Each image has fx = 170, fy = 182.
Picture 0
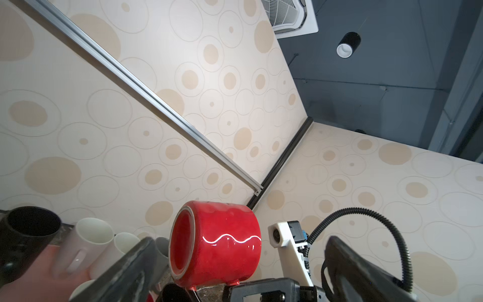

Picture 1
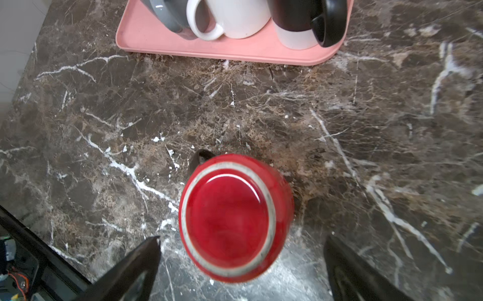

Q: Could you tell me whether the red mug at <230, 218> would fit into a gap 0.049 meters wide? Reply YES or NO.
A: NO
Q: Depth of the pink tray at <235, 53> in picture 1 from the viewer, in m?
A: 0.236
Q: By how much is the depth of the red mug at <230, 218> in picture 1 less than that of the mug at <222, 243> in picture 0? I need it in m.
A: 0.061
